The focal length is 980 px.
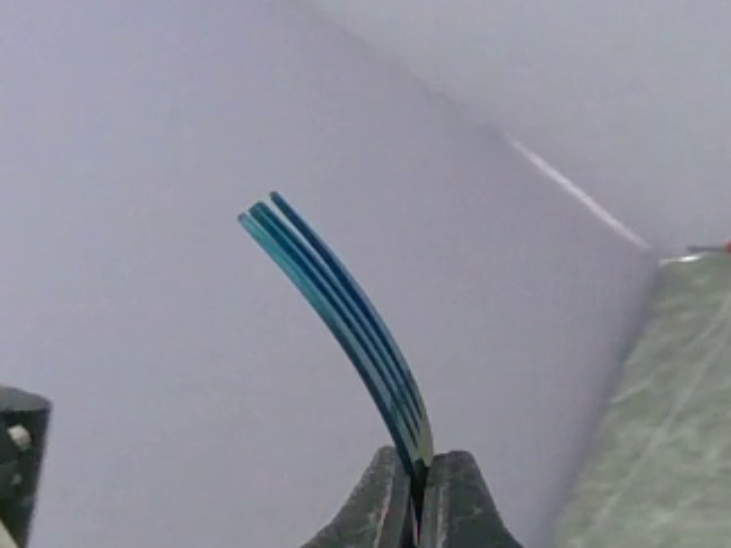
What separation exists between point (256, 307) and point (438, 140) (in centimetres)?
20.7

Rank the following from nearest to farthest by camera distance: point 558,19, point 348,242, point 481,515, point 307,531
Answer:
point 481,515
point 558,19
point 307,531
point 348,242

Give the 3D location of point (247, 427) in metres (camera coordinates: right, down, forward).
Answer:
(-0.083, 0.110, 0.706)

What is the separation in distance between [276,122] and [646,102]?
27.3cm

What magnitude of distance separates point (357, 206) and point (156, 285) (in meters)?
0.165

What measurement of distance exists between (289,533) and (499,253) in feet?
0.920

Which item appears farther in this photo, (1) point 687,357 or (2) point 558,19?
(1) point 687,357

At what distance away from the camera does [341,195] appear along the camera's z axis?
2.505 ft

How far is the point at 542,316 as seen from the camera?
807 millimetres

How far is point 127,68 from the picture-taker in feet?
2.372

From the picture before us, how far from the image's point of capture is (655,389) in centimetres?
72.9

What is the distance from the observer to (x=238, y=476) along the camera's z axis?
69.8 cm

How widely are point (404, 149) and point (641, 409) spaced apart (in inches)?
10.87

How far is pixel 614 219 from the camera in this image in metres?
0.835

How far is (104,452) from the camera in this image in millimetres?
672

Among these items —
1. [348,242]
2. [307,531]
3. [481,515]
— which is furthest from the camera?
[348,242]

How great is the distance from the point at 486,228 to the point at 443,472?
0.683 m

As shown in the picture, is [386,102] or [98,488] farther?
[386,102]

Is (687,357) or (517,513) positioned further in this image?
(517,513)

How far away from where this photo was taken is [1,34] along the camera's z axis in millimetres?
696

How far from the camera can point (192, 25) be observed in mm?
746

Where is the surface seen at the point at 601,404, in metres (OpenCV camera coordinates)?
(0.201, 0.111, 0.810)

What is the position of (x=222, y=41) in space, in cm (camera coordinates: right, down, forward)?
(-10.3, -17.0, 75.1)
